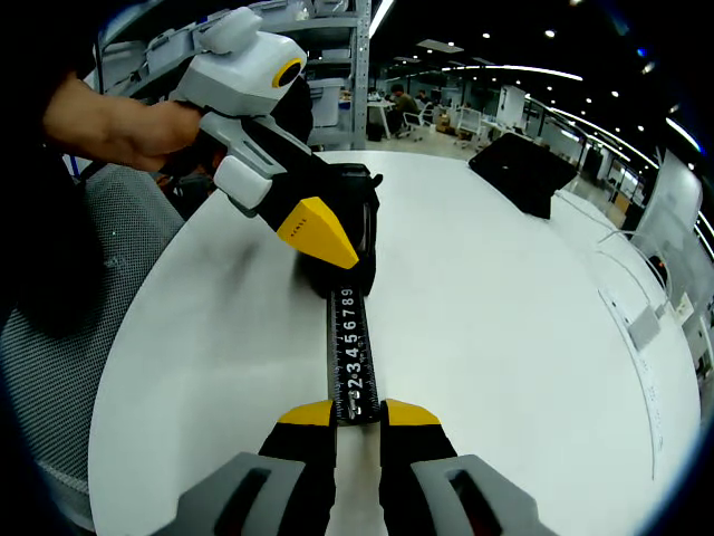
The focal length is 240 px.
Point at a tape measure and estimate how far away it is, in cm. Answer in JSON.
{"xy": [353, 380], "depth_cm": 11.8}
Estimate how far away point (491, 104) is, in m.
3.655
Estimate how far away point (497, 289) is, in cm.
19.8
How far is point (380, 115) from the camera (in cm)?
315.9
